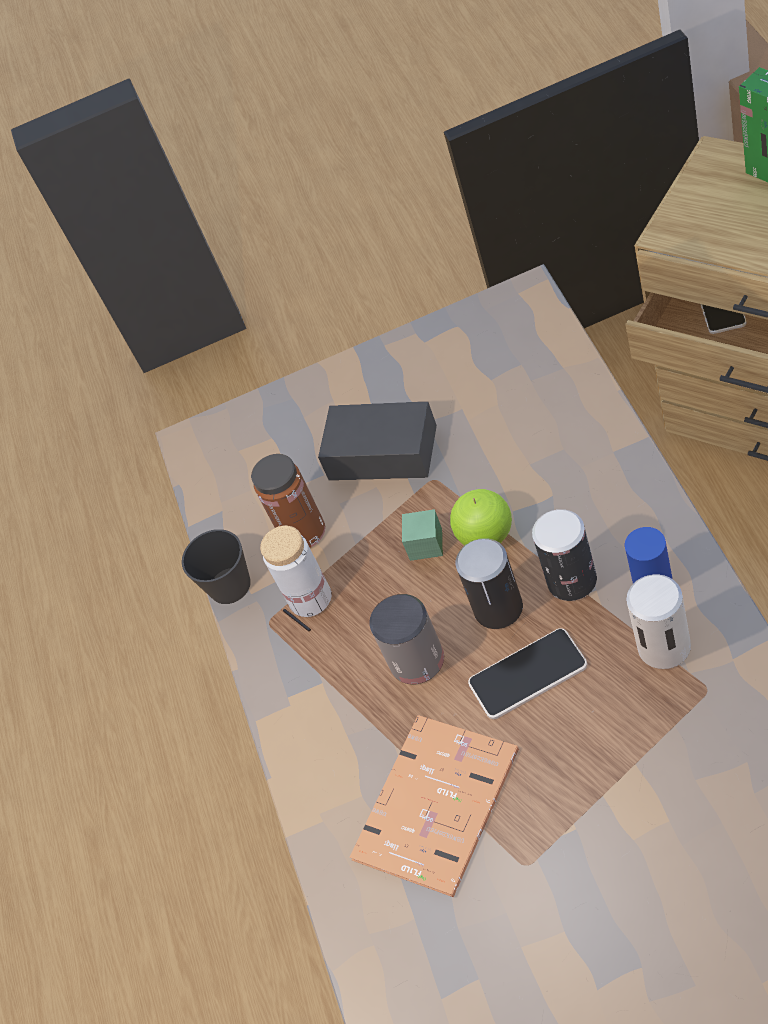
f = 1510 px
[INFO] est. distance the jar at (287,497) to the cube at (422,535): 0.6 feet
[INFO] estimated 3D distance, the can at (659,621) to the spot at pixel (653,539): 0.5 feet
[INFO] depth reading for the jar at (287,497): 6.7 feet
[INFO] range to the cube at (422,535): 6.7 feet
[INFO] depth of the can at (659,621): 5.9 feet
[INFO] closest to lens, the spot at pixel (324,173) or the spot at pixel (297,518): the spot at pixel (297,518)
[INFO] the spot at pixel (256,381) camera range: 12.0 feet
